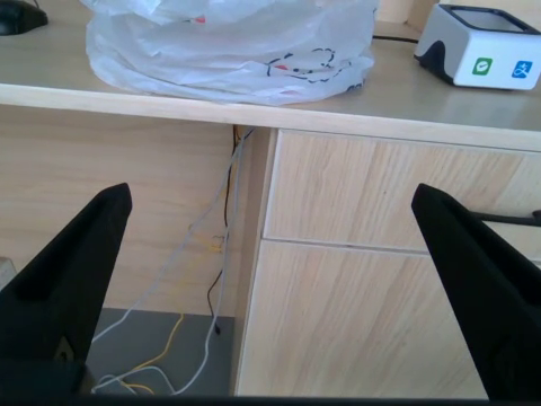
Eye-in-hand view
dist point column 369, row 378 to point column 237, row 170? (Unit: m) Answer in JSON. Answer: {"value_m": 0.478}
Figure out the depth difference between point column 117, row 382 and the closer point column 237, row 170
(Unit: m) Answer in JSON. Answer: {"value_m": 0.155}
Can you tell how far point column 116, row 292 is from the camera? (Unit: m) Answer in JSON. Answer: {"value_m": 1.108}
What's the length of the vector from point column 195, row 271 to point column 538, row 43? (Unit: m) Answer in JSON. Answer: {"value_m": 0.873}
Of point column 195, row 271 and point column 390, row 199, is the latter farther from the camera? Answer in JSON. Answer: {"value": false}
